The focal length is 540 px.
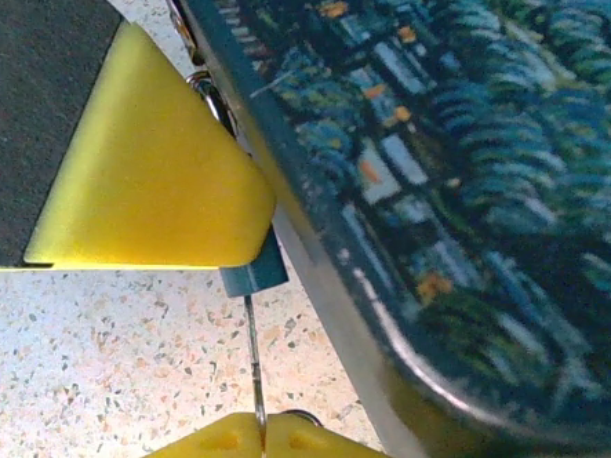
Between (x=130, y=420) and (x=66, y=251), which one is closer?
(x=66, y=251)

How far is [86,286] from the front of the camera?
0.642ft

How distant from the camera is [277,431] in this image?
8.2 centimetres

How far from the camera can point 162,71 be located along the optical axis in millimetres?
74

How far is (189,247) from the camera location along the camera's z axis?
0.083 metres

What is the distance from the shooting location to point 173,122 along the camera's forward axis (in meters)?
0.076

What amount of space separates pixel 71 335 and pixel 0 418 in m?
0.039

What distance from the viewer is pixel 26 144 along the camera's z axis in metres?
0.065

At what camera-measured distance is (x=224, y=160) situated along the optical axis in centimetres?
8.6

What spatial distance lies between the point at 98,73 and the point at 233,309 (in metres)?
0.109

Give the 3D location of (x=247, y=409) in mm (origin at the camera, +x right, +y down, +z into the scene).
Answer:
(-17, 52, 152)

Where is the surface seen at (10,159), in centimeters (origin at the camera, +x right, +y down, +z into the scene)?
(-3.7, -0.9, 6.4)

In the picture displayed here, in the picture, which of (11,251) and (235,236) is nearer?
(11,251)

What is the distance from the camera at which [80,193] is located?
0.068 m

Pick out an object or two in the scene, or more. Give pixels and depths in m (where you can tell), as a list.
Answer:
- thin dark metal key (253, 362)
- small blue blocky padlock (253, 276): 0.097 m

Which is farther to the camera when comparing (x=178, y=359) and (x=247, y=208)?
(x=178, y=359)

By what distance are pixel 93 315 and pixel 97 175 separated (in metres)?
0.135
